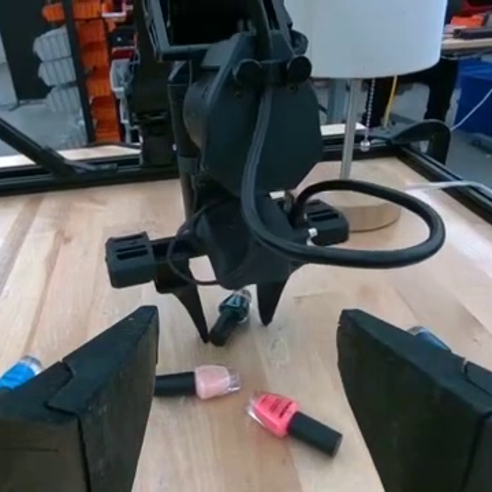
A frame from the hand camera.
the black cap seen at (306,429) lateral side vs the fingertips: Right.
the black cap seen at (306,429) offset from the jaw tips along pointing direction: 12.1 cm.
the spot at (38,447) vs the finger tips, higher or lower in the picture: Lower.
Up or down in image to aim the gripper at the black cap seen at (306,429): Down.
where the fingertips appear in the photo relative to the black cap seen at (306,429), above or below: Above.
